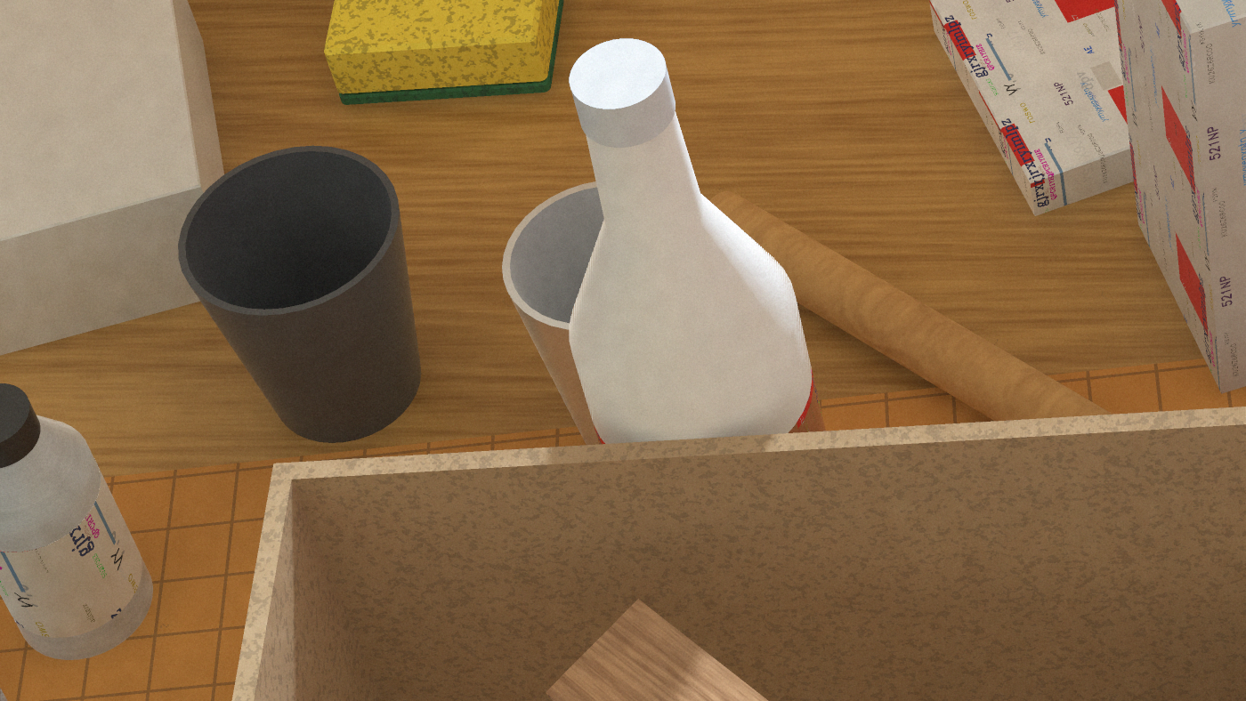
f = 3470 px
Q: So which is further, the cup seen at 302,255 or pixel 769,515?
A: The cup seen at 302,255.
Q: Give the depth of pixel 271,96 relative to the camera. Round it.
A: Approx. 1.5 meters.
Q: what depth is pixel 827,652 at
Round it.
A: Approx. 1.2 meters.
